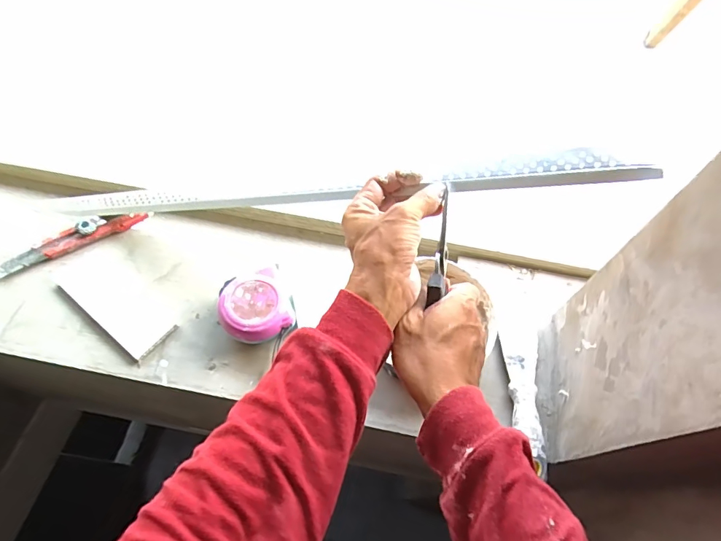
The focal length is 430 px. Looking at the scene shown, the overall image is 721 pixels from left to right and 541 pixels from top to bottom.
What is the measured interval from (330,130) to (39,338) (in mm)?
1207

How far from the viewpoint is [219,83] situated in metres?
1.452

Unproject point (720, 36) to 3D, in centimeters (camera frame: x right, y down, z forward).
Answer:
(101.6, -65.8, 114.1)

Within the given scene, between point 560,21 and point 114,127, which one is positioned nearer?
point 114,127

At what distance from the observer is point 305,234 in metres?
0.859

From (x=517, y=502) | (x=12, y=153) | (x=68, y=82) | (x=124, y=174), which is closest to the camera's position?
(x=517, y=502)

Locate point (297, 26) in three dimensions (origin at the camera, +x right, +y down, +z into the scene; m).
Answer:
(-0.235, -0.940, 1.689)

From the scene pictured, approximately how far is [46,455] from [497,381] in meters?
1.116

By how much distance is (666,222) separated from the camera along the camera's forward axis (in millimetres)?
327

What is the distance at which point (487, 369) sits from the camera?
1.604ft

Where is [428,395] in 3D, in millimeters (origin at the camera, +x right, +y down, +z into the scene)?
(48, 86, 294)

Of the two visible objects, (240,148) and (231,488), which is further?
(240,148)

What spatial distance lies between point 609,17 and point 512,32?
317mm

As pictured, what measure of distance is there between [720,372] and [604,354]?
5.72 inches

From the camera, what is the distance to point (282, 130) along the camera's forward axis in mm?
1500

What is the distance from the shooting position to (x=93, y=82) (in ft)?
3.677

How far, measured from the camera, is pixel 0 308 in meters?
0.539

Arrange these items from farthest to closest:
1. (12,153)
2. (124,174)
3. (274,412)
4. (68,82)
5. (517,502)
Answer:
(124,174) → (68,82) → (12,153) → (274,412) → (517,502)

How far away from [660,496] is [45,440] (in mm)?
1226

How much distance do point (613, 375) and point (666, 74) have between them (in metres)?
1.378

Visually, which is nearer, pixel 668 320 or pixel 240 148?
pixel 668 320

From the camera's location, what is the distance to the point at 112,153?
113.5 centimetres

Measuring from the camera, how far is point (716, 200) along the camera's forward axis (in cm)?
27.2
